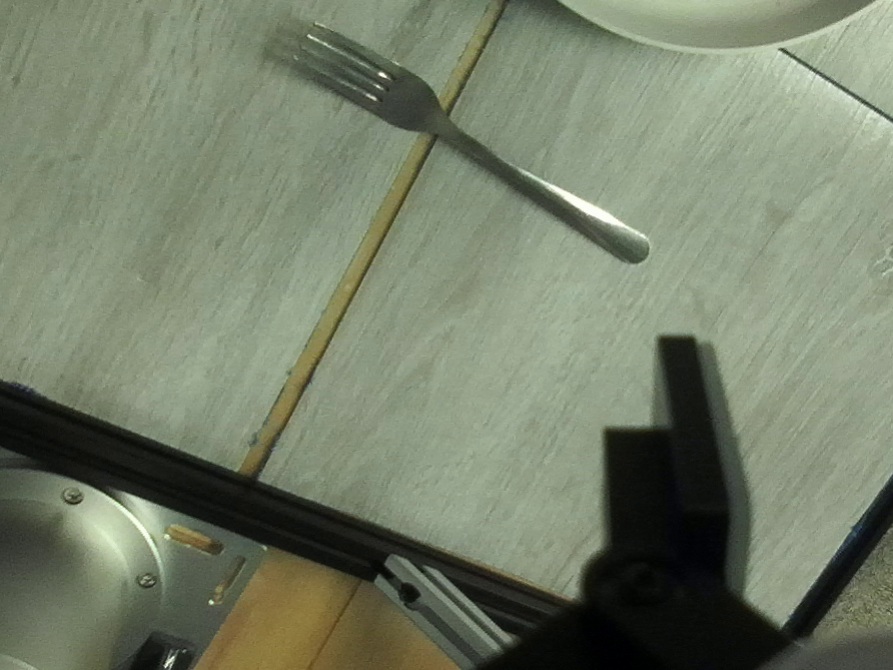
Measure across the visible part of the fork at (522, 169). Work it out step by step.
Actual span ≈ 17.8 cm
Endpoints: (300, 40), (650, 244)
Span in the image = √((650 - 300)² + (244 - 40)²) = 405 px
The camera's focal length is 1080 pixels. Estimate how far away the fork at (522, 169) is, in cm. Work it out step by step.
Depth = focal length · actual span / span in the image = 1080 · 17.8 / 405 = 47.5 cm
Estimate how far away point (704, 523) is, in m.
0.109
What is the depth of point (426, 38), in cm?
45.5
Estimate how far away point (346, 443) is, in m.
0.524
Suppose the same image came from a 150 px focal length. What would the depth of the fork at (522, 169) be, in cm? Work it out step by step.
Depth = focal length · actual span / span in the image = 150 · 17.8 / 405 = 6.6 cm
